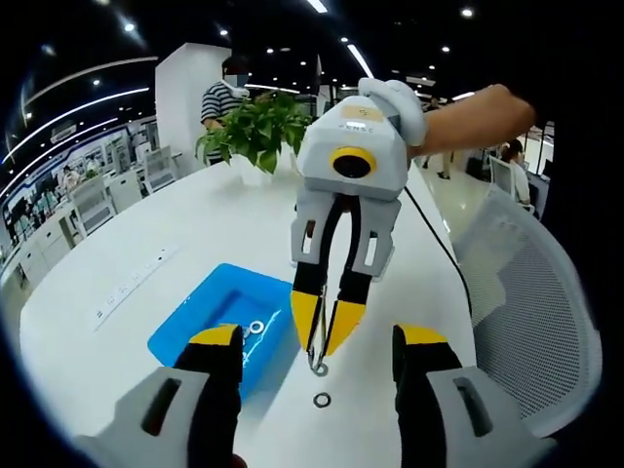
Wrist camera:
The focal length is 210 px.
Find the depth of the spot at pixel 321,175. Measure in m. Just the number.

0.135

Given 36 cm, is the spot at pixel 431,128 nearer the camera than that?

Yes

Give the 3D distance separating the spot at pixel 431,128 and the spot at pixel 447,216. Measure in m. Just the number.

2.557

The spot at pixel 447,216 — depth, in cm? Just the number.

223.6

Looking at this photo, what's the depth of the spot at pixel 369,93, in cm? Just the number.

11.4

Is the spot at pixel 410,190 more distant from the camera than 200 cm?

No

